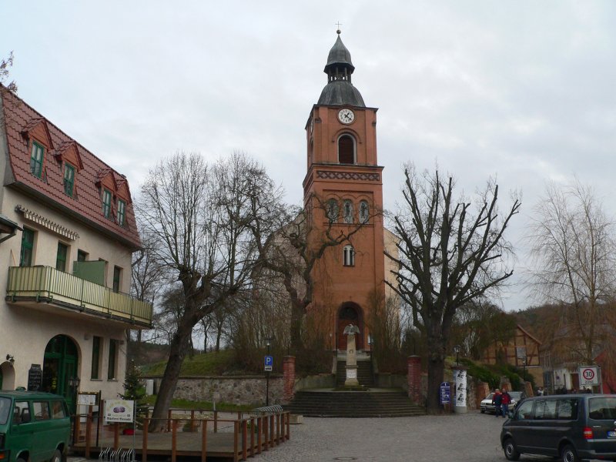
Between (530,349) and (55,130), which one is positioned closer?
(55,130)

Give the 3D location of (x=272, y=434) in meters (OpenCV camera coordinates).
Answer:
(-1.05, 5.95, 17.98)

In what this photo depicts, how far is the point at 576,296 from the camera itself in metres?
25.8

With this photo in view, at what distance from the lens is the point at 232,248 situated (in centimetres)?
2308

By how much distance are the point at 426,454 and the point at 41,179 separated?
1483cm

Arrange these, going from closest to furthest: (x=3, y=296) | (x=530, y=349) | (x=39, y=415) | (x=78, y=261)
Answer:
(x=39, y=415)
(x=3, y=296)
(x=78, y=261)
(x=530, y=349)

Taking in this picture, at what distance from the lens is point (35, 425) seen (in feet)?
38.9

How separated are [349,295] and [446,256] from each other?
15813 millimetres

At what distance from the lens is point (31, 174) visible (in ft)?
64.7

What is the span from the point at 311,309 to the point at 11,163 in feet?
83.8

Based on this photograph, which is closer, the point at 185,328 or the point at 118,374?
the point at 185,328

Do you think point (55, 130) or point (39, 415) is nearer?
point (39, 415)

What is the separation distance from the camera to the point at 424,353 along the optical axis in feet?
124

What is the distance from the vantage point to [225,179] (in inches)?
964

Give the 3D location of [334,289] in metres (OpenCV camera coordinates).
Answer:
(2.02, 4.41, 46.69)

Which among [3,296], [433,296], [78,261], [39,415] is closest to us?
[39,415]

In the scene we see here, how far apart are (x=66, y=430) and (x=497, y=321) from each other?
39209 mm

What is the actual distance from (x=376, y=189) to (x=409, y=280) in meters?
17.1

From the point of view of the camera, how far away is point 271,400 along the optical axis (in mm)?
33781

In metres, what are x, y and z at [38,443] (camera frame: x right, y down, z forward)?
(-5.22, 4.13, 11.92)

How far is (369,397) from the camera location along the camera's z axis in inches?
1227

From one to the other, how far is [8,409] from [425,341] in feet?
99.0

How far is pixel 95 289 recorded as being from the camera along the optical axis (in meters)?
21.9
